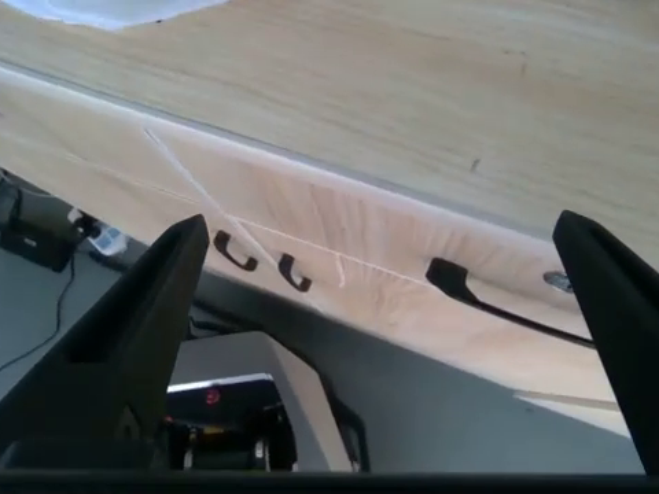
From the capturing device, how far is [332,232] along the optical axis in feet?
0.938

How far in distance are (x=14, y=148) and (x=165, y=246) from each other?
41.8 centimetres

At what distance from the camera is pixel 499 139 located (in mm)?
199

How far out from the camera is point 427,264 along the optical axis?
0.271 metres

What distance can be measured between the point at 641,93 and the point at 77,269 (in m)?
1.281

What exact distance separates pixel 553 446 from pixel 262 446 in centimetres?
64.9

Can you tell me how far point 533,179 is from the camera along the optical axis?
19.4cm

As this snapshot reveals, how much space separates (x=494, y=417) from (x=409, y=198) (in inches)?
38.72

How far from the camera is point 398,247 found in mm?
264

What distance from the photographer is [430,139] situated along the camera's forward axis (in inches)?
7.97

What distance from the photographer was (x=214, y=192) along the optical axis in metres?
0.305

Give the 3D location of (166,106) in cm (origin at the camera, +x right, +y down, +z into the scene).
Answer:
(-7.8, -6.8, 22.0)

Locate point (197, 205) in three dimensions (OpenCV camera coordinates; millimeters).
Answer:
(-105, -33, 363)

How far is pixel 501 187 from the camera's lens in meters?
0.194

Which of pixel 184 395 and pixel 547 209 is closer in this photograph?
pixel 547 209

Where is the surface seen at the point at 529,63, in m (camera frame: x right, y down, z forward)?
(0.094, -0.086, 0.208)

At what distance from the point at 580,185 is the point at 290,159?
0.129m

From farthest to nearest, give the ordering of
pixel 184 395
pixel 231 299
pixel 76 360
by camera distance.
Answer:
1. pixel 231 299
2. pixel 184 395
3. pixel 76 360

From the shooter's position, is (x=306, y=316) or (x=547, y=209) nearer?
(x=547, y=209)

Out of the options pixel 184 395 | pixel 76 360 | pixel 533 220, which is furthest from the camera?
pixel 184 395

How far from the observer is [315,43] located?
22.0cm

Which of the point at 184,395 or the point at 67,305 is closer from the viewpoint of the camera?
the point at 184,395

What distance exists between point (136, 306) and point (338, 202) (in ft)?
0.483
